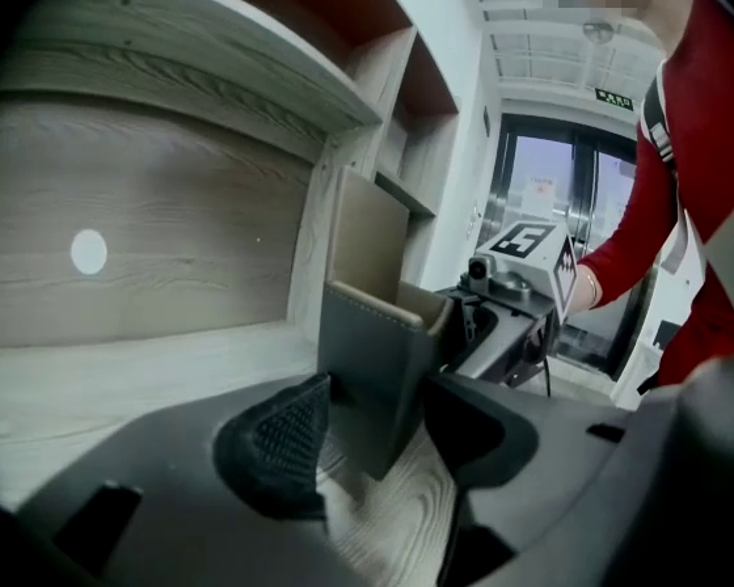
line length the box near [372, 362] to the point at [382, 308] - 1.0 inches
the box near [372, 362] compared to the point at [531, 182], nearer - the box near [372, 362]
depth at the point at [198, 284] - 8.8 inches
